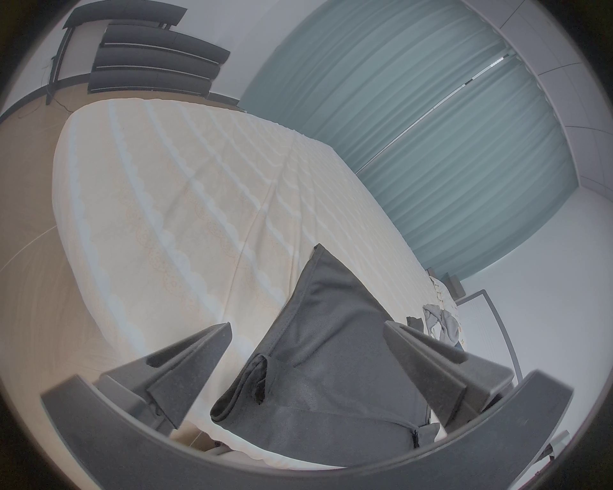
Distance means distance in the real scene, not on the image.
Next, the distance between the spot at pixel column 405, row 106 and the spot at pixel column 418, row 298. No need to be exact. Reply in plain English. The spot at pixel column 405, row 106 and the spot at pixel column 418, row 298 are 1.54m apart.
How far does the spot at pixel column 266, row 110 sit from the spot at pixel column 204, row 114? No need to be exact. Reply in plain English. distance from the spot at pixel column 204, row 114 to the spot at pixel column 266, row 110 is roughly 1.72m
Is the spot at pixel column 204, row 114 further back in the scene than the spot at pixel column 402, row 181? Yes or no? No
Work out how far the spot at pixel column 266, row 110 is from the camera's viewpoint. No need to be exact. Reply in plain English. From the viewpoint of this photo, the spot at pixel column 266, row 110 is 1.53m away.
